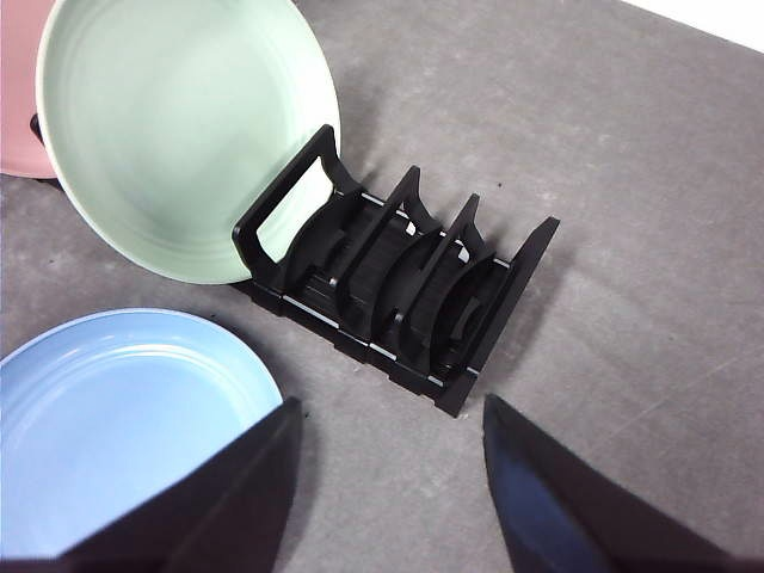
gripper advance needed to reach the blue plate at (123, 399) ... 18.2 cm
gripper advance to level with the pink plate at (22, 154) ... 28.0 cm
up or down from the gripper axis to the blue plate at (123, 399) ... Down
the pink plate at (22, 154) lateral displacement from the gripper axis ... Left 25.8 cm
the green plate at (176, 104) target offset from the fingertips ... Left 13.3 cm, up 5.5 cm and forward 24.8 cm
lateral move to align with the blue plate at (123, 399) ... Left 16.6 cm
